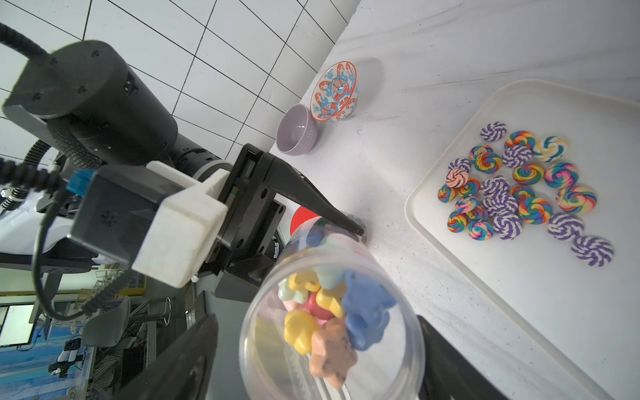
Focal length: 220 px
Find which of the patterned bowl located at (334, 92) and the white tray located at (519, 312) lies farther from the camera. Reply in plain English. -> It would be the patterned bowl.
What's the distance to point (540, 78) from the camera position, in cm? No need to be exact. Reply in plain English. -> Around 28 centimeters.
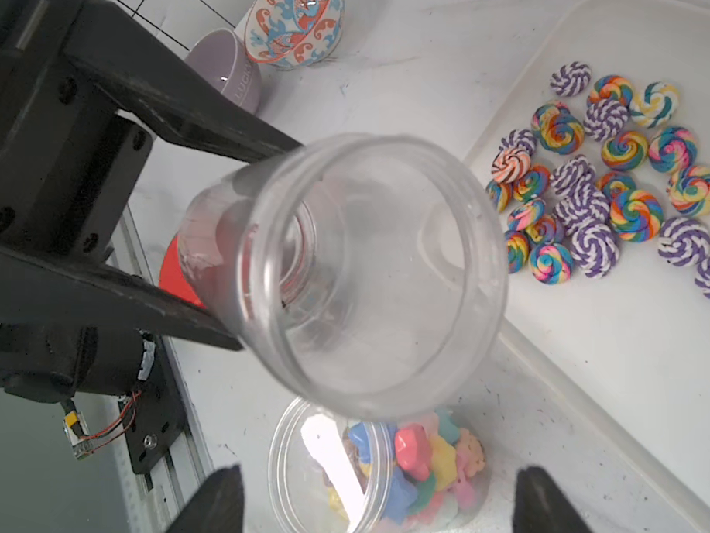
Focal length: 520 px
Find which of point (286, 468) and point (3, 269) lies farther from the camera. Reply in plain English. -> It would be point (286, 468).
What's the distance to point (82, 277) from the camera position, in cm? No need to be exact. Reply in plain English. -> Around 15 centimeters.
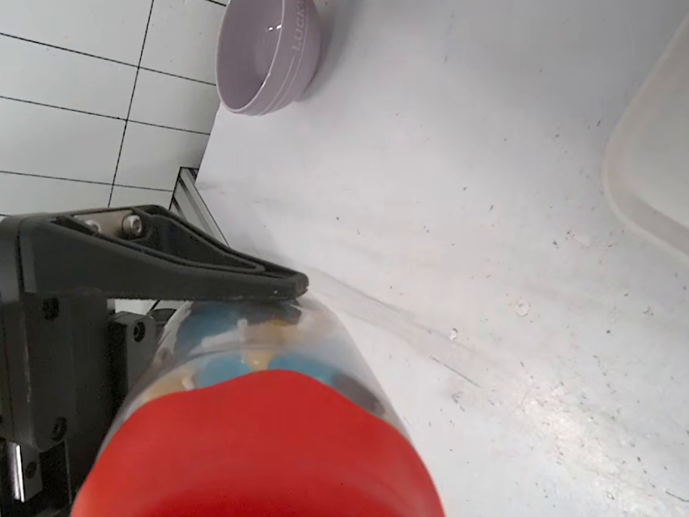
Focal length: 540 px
Find which of point (296, 123) and point (663, 475) lies farther from the camera. Reply in plain English. -> It would be point (296, 123).
What's the distance to the tray located at (656, 190) from the camera position, in cm? No need to be exact. Reply in plain English. -> Around 30 centimeters.
